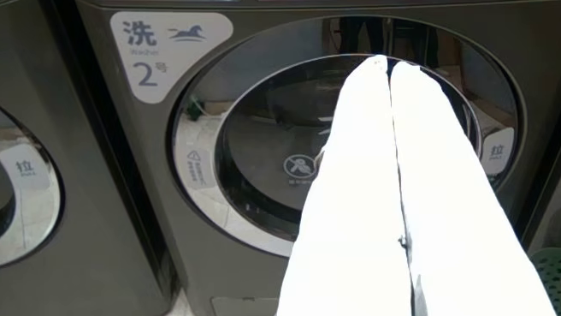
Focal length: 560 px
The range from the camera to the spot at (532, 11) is 26.4 in.
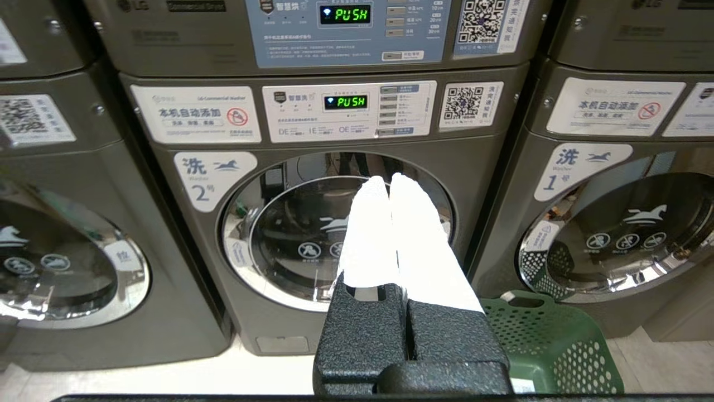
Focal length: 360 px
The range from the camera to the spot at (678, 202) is 32.3 in.
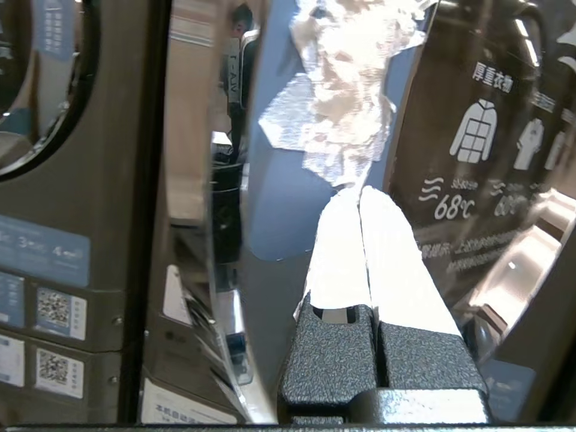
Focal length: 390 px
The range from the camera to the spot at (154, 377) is 28.4 in.
